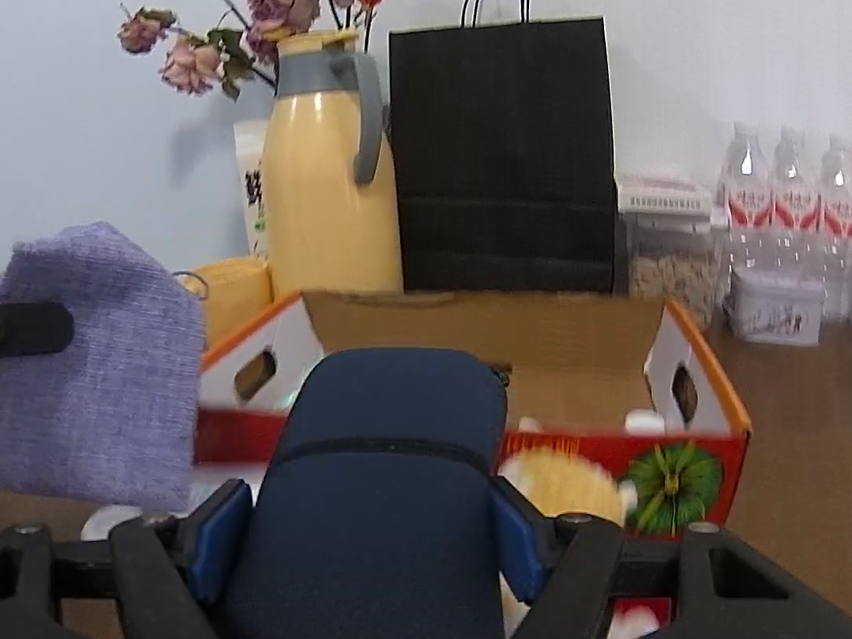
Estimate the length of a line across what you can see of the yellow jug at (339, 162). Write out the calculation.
Real span ≈ 12.8 cm
Opposite edges: (263, 168), (391, 159)
Span in the image = √((391 − 263)² + (168 − 159)²) = 128 px
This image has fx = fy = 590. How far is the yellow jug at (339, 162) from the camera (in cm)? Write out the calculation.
Distance = focal length × real span ÷ span in the image = 590 × 12.8 ÷ 128 = 59.0 cm
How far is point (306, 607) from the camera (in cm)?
10.1
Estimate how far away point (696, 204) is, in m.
0.49
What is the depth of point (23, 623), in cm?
5.6
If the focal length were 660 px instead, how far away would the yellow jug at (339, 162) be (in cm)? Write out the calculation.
Distance = focal length × real span ÷ span in the image = 660 × 12.8 ÷ 128 = 66.0 cm
